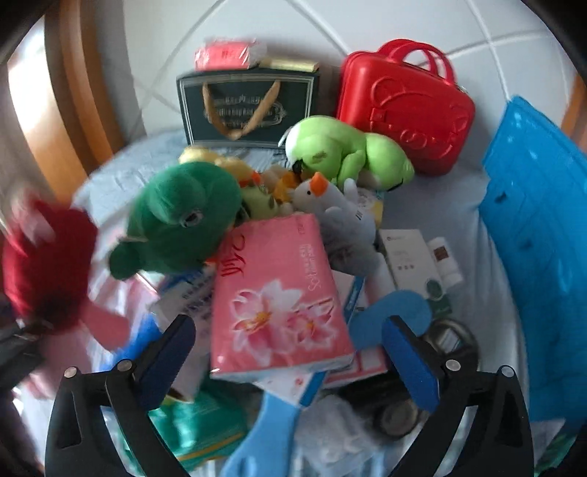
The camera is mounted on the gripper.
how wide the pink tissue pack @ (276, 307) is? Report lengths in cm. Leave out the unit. 7.1
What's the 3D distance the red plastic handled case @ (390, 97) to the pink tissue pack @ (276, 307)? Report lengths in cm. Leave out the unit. 37.3
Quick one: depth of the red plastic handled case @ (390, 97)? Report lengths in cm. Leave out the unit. 28.5
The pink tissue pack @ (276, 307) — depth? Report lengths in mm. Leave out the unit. 117
